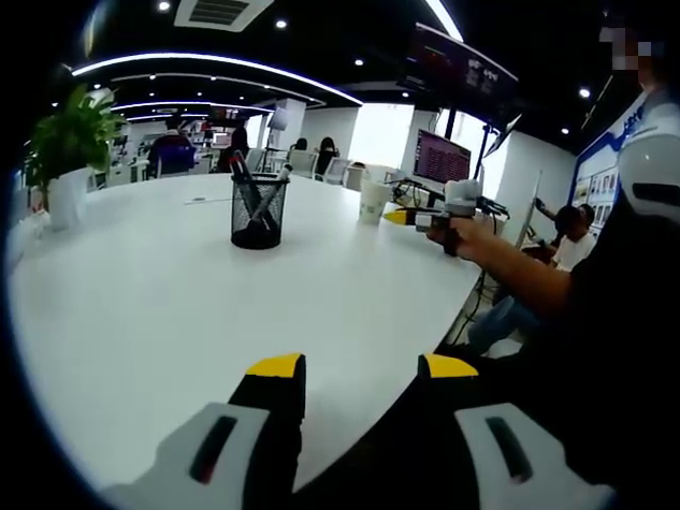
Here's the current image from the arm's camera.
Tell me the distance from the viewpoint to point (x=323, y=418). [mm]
116
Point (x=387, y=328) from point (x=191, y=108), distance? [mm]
7239
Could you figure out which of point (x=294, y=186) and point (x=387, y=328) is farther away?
point (x=294, y=186)
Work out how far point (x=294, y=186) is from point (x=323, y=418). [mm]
874
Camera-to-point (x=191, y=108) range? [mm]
4353
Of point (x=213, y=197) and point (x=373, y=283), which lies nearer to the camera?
point (x=373, y=283)
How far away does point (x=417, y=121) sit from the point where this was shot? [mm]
4250
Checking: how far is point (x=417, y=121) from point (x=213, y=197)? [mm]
5079
